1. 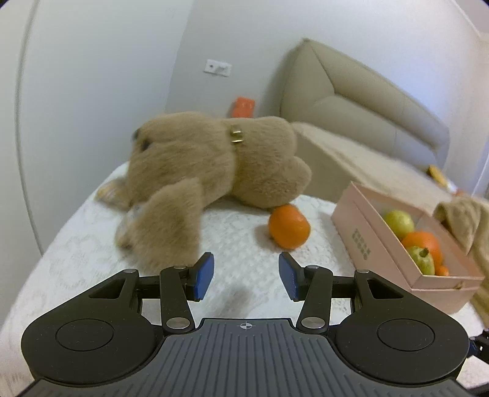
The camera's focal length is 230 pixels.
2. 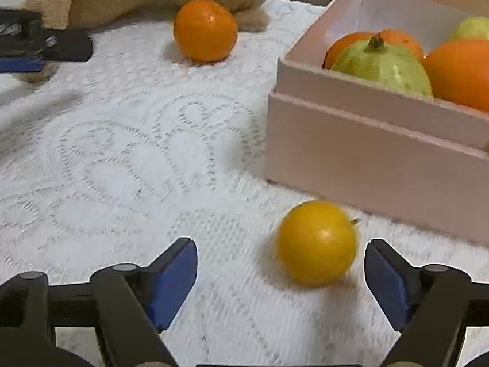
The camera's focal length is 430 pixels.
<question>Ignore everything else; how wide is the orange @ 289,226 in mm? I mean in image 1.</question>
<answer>42 mm.</answer>
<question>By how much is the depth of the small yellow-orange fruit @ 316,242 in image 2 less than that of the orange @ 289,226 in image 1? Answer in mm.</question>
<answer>77 mm.</answer>
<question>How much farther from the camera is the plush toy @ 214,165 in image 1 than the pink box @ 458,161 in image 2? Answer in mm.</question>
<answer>38 mm.</answer>
